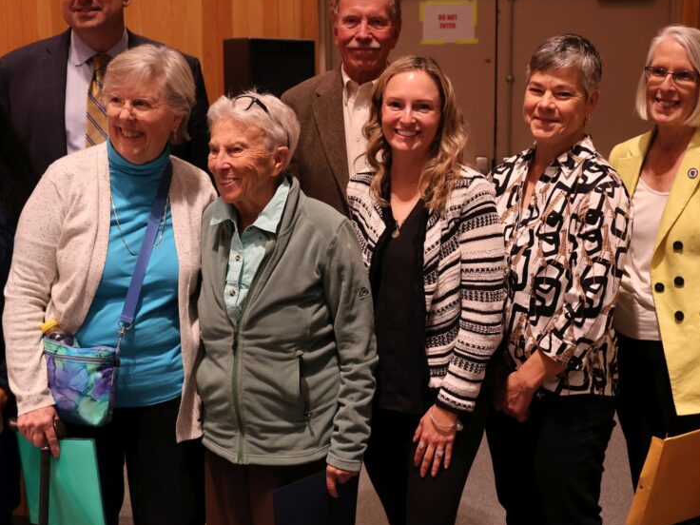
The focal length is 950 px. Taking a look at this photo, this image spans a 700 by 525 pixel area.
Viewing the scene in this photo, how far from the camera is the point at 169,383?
231 cm

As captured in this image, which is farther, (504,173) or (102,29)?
(102,29)

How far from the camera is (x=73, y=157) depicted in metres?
2.33

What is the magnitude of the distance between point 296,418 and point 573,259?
2.49 ft

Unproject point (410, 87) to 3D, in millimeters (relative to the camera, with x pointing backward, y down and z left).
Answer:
(-2251, -416, -143)

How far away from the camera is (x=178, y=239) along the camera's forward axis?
2303 millimetres

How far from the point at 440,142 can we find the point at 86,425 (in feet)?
3.61

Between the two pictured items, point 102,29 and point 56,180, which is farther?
point 102,29

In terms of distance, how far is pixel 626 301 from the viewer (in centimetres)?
254

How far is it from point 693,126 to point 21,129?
1971mm

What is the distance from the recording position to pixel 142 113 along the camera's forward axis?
2.24 metres

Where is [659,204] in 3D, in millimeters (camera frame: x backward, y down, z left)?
(-2520, -151, -813)

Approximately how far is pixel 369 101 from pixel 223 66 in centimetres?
319

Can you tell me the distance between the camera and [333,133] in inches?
112

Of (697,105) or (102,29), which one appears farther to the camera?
(102,29)

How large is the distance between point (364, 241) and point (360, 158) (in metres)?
0.57

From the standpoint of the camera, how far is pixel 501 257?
2.24 meters

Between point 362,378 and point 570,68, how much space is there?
2.94 feet

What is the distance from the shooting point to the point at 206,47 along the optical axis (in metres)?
5.45

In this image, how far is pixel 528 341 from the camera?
2328mm

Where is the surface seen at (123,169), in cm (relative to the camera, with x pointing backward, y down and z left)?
(-229, -23, 55)
